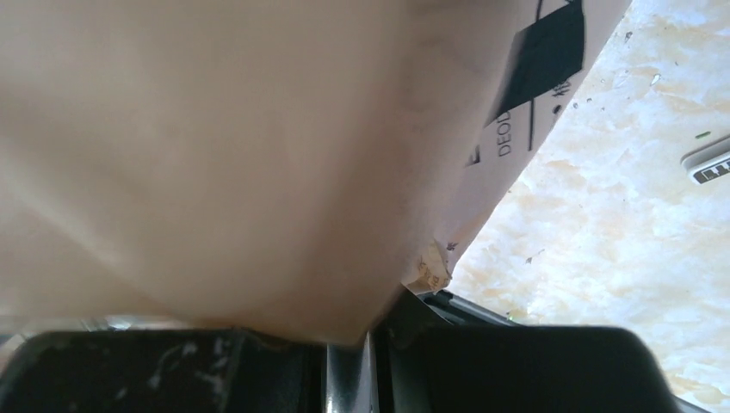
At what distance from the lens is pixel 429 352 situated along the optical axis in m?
0.039

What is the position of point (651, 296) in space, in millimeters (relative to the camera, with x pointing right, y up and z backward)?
(234, -72, -301)

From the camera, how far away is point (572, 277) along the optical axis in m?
0.314

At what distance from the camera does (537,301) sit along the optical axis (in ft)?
1.136

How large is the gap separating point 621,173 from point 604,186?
0.043 ft

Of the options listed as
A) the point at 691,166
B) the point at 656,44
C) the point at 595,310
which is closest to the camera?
the point at 656,44

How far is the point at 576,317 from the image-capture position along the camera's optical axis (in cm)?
34.5

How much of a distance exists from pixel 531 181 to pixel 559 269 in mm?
97

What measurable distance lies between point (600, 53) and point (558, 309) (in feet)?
0.771

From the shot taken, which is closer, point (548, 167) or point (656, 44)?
point (656, 44)

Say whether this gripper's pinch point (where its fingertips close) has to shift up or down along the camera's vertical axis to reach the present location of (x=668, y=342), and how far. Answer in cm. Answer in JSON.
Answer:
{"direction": "down", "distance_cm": 9.9}

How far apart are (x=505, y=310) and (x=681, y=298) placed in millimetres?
139

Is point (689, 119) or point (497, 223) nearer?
point (689, 119)

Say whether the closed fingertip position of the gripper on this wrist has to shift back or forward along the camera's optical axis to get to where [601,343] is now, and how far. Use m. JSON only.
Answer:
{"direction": "back", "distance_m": 0.116}

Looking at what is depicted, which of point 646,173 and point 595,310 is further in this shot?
point 595,310

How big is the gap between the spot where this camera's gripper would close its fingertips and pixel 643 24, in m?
0.189

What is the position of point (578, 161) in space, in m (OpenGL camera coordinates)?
(0.141, 0.032, -0.245)

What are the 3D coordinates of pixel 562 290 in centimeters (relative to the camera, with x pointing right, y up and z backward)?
(17.5, -7.2, -32.7)

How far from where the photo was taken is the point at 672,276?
281 mm

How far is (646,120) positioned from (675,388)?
312mm

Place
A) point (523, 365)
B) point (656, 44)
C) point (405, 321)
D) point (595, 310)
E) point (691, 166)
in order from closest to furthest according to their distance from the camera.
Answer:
point (523, 365)
point (405, 321)
point (656, 44)
point (691, 166)
point (595, 310)

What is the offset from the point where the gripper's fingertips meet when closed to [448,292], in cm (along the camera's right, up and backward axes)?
(8.9, -6.5, -22.9)

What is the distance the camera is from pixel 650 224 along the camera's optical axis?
259 millimetres

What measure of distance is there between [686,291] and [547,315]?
0.356 ft

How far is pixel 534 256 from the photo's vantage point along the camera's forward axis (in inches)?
12.28

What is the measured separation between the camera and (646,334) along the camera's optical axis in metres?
0.331

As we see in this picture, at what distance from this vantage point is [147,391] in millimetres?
30
